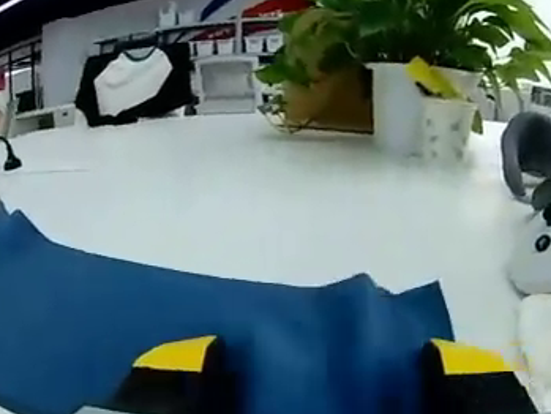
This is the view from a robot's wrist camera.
What's the camera depth reading for the white bench at column 296, row 210?
265 millimeters.
From this vantage point, how far off is point column 493, row 154?
460 millimeters.
Which of these two is further from the camera: point column 327, row 340, point column 428, row 109?
Point column 428, row 109.
If you measured from the camera, would point column 51, row 240 or point column 539, row 40 be closer?
Point column 51, row 240.
Tell me the distance from the viewpoint to point column 71, row 86.
5325 millimeters.
What is the depth value of point column 57, row 286?
158 millimeters.
Distance from point column 71, row 86 to the white bench at column 296, row 210?
6883 millimeters.
